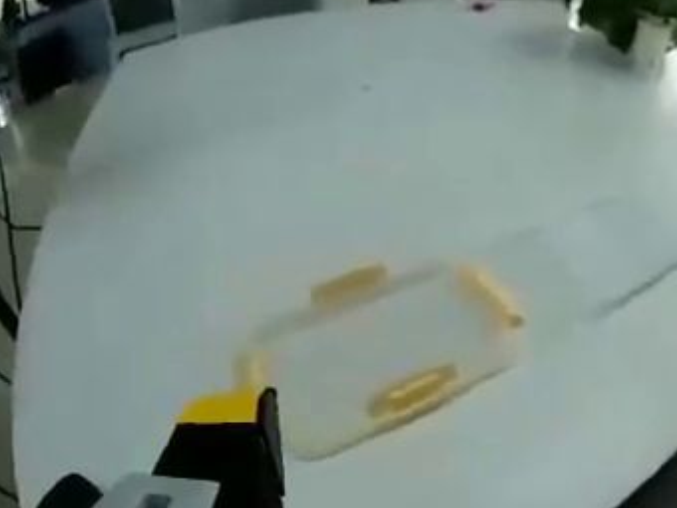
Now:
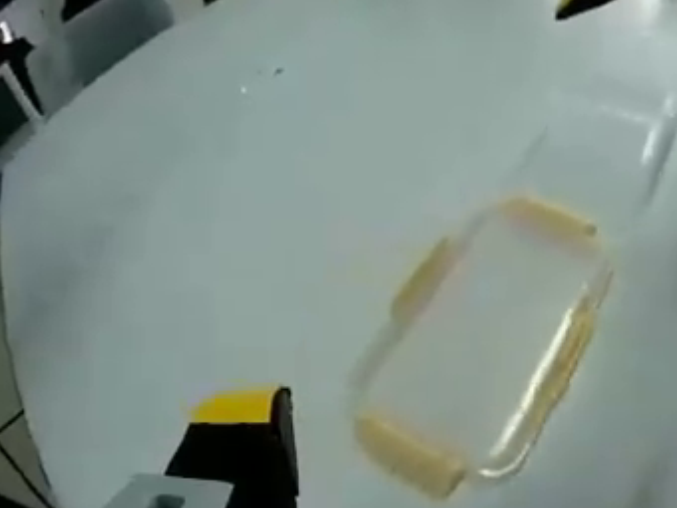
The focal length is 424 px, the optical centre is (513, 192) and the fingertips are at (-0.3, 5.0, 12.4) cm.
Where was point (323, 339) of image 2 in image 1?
[258, 296]
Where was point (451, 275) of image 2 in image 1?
[377, 302]
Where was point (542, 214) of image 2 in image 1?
[480, 289]
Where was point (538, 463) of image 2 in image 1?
[347, 463]
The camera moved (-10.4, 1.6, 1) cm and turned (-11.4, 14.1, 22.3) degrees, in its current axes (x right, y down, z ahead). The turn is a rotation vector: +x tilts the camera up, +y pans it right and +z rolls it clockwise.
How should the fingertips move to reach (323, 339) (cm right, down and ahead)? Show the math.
Same point in image 1: (258, 296)
Lens distortion: too large to triangulate
Depth ≈ 23.8 cm
Right of the camera ≈ -12.1 cm
Down from the camera ≈ 9.4 cm
Offset = (right, down, depth) - fingertips = (-12.1, 9.4, 23.8) - (-0.3, 5.0, 12.4) = (-11.8, 4.4, 11.4) cm
Between the fingers? no
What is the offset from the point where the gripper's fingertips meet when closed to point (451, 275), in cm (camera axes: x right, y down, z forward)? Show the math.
Same point in image 1: (377, 302)
Lens distortion: small
Corrected for the turn = (377, 302) rotated by (11.4, -14.1, -22.3) degrees = (303, 290)
Disparity in x = 303 - 451 = -148 px
Pixels from centre = 303 - 513 = -210 px
Depth = (focal length * move right - pixels from centre * move ahead) / disparity = (424 * (-10.4) - (-210) * 1) / (-148) = (-4409.6 - (-210)) / (-148) = -4199.6 / (-148) = 28.4 cm
Right of the camera ≈ -4.3 cm
Down from the camera ≈ 5.7 cm
Offset = (right, down, depth) - fingertips = (-4.3, 5.7, 28.4) - (-0.3, 5.0, 12.4) = (-4.0, 0.7, 16.0) cm
Between the fingers? no
